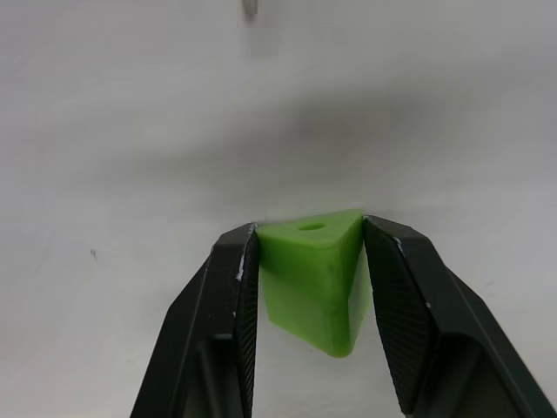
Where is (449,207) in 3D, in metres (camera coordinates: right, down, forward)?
(0.050, 0.001, 0.099)

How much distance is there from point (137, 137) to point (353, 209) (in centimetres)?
6.4

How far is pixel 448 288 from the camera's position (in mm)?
62

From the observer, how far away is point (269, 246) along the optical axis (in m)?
0.091

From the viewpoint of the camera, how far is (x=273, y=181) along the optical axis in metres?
0.097

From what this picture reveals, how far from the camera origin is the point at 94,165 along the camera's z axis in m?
0.095

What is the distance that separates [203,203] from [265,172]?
0.020m

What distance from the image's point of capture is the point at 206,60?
0.091m

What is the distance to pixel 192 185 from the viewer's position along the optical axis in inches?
3.79

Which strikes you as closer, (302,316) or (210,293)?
(210,293)

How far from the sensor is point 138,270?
0.324 ft

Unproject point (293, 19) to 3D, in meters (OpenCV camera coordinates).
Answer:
(0.004, -0.049, 0.090)

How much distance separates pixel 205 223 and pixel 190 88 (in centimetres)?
3.7

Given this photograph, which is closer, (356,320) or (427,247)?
(427,247)

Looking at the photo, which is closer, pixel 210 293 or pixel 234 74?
pixel 210 293

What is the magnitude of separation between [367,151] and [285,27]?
40 mm

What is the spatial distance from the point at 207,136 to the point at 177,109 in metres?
0.011

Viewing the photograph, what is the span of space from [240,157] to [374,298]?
0.172 ft

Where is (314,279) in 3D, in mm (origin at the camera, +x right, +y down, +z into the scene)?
(9, 18, 84)

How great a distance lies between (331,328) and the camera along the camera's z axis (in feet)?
0.278

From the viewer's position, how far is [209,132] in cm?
9.4
